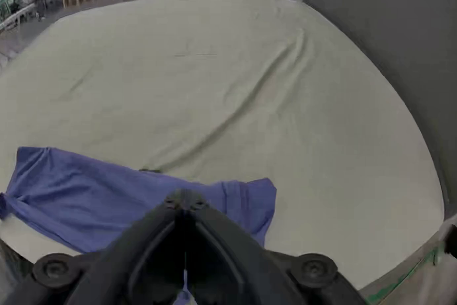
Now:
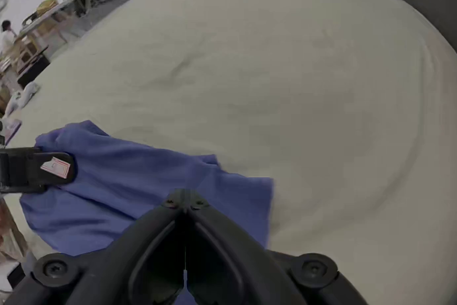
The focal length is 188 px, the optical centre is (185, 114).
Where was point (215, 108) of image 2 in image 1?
[90, 111]
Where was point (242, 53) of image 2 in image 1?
[117, 71]
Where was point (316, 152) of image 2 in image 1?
[144, 130]
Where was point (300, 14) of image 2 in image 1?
[177, 31]
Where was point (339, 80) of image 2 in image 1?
[180, 82]
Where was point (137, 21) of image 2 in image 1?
[56, 47]
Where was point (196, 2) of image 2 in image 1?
[103, 27]
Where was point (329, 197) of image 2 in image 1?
[148, 156]
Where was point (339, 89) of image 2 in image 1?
[176, 88]
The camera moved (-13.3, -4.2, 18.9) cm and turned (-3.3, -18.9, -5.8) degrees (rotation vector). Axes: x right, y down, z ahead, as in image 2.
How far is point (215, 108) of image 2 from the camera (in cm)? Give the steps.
Match in image 1: (90, 111)
Lens distortion: too large to triangulate
Estimated depth ≈ 31.1 cm
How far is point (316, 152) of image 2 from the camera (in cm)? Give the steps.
Match in image 1: (144, 130)
Lens distortion: too large to triangulate
Estimated depth ≈ 21.1 cm
